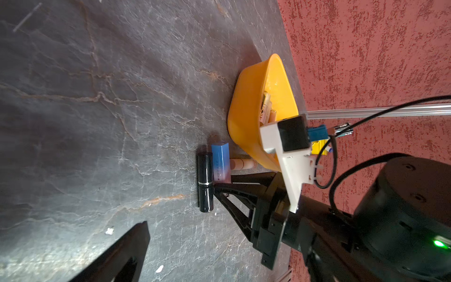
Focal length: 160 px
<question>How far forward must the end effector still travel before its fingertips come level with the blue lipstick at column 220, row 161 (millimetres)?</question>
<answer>roughly 126 millimetres</answer>
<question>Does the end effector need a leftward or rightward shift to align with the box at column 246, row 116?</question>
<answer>right</answer>
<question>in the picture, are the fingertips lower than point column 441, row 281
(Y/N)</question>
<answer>N</answer>
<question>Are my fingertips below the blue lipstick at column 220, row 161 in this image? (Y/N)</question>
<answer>Y</answer>
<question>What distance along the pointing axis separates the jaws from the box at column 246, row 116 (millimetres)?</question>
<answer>roughly 162 millimetres</answer>
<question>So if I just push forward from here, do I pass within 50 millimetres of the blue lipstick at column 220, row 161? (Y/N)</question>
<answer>Y</answer>
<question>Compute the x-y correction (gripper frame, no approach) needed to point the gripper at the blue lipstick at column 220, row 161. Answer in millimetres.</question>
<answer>left by 4 millimetres and down by 39 millimetres</answer>
